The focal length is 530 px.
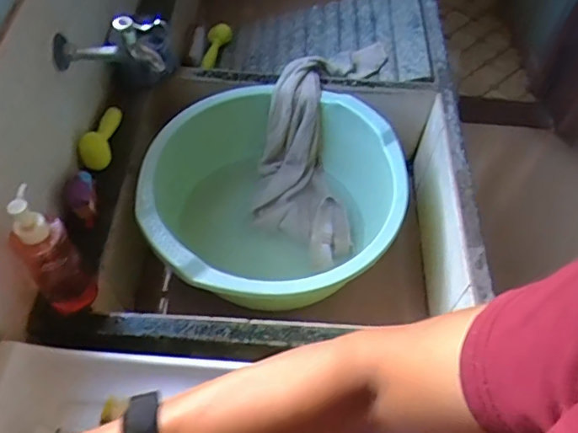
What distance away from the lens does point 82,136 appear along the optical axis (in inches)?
30.44

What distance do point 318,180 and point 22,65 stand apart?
0.524 metres

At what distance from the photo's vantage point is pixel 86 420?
581mm

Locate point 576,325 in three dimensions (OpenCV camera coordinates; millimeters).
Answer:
(116, 44, 215)

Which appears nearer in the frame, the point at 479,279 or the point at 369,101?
the point at 479,279

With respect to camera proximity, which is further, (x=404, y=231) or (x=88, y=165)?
(x=404, y=231)

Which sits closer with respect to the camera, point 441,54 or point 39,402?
point 39,402

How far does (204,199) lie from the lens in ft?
3.395

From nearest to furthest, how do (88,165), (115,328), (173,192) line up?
(115,328)
(88,165)
(173,192)

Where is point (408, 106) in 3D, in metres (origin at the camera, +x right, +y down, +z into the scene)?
(0.217, -0.200, 0.970)

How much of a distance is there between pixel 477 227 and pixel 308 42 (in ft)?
1.676

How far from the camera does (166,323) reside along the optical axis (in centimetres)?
66.5

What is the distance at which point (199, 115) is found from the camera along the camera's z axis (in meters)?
0.946

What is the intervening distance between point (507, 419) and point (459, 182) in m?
0.623

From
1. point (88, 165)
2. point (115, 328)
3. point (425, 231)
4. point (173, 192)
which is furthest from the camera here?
point (173, 192)

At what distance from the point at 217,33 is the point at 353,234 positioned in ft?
1.646

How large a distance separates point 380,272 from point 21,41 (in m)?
0.631

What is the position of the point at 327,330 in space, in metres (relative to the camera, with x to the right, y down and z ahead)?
(0.048, 0.144, 0.671)

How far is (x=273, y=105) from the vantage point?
2.956 ft

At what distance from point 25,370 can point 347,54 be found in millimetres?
730

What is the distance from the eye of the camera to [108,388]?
0.588m

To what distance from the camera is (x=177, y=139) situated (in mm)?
965

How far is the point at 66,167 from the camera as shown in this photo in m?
0.727
